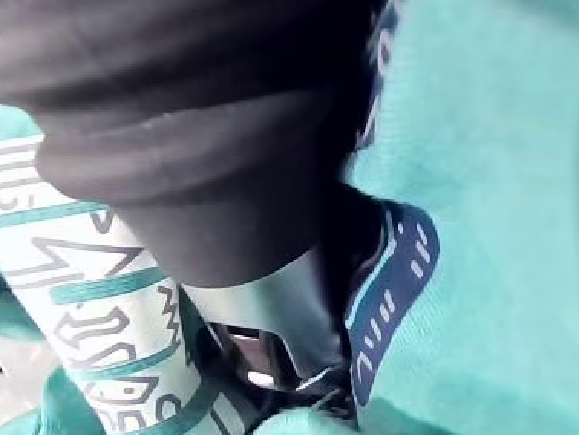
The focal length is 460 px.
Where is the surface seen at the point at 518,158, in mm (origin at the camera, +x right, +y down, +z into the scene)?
(22, -6, 43)

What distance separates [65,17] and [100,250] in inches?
1.37

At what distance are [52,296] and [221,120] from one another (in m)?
0.043

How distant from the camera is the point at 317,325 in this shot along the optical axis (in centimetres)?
7.2

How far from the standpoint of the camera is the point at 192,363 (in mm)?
83

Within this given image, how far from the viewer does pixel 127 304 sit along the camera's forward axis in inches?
2.97

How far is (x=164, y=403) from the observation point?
84 mm

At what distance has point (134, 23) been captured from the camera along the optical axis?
0.047 meters

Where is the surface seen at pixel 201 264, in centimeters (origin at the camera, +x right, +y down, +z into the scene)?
(-1.2, 0.6, 6.3)

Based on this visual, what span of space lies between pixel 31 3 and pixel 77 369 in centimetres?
5.7

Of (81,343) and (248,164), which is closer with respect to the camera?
(248,164)

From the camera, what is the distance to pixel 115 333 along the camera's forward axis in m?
0.077

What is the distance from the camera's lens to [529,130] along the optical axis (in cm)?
4.2

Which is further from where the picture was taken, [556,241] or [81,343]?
[81,343]

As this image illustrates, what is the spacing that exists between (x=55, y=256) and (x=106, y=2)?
0.041 metres

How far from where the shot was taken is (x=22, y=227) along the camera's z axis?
0.072m

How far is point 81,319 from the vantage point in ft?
0.251

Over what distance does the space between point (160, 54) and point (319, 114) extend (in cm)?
1.9

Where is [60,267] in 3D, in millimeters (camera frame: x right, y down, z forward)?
(-34, 7, 73)

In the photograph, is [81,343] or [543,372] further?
[81,343]
